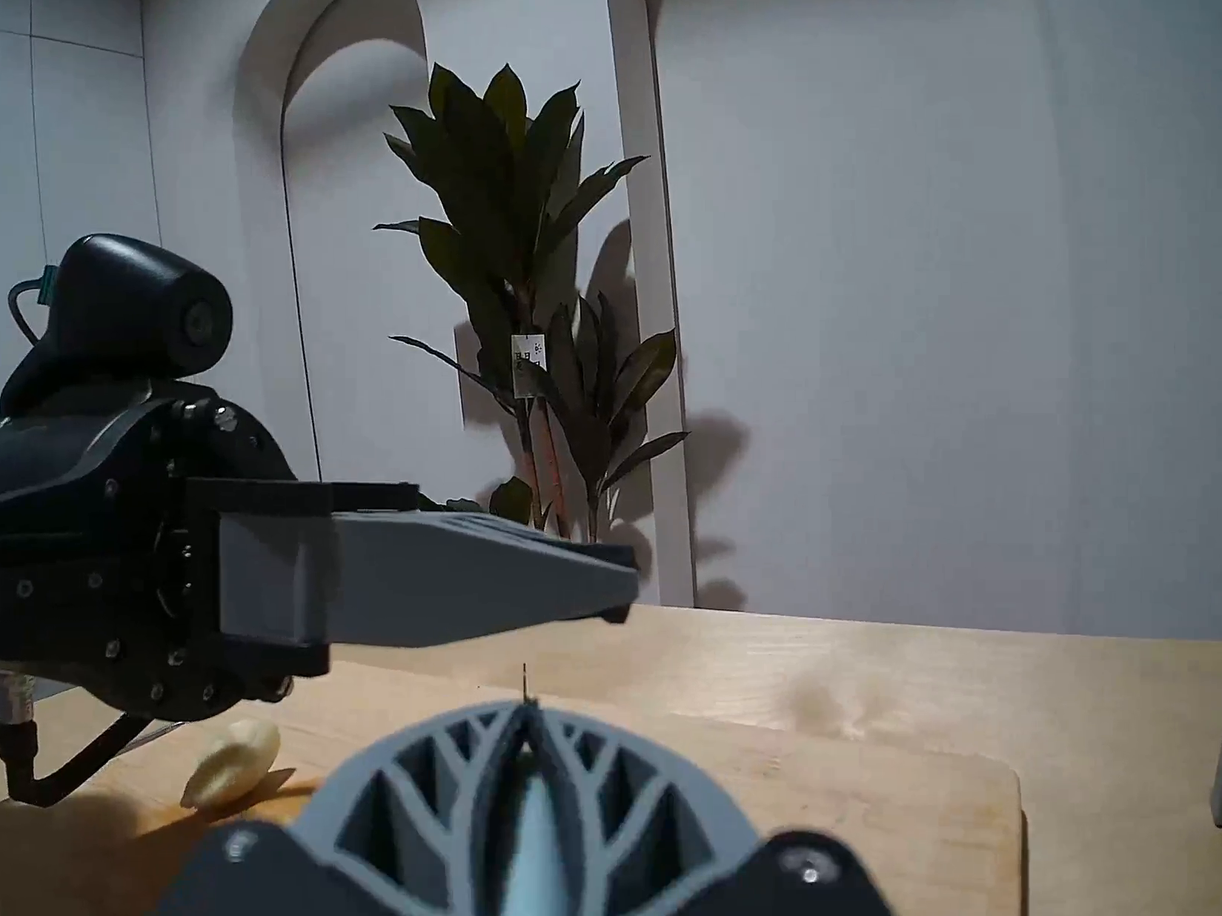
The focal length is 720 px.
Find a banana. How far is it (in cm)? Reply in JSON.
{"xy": [236, 762], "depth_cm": 26.3}
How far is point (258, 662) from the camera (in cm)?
14.5
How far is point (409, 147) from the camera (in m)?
1.362
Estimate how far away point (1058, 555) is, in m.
1.282
